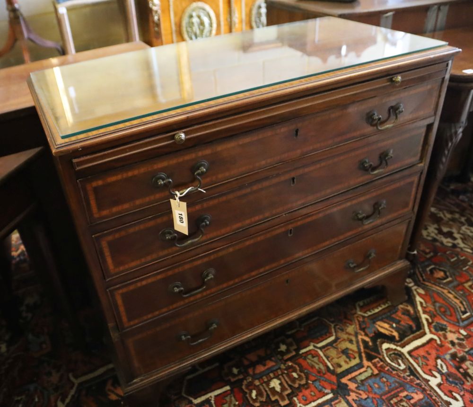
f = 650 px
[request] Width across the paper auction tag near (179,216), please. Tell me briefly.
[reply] Probably around 3 cm.
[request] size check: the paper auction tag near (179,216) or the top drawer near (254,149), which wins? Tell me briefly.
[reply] The top drawer, at its longest.
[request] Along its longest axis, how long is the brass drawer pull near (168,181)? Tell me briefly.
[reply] Best guess, 11 cm.
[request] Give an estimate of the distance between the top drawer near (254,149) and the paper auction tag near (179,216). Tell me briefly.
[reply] Just about 20 cm.
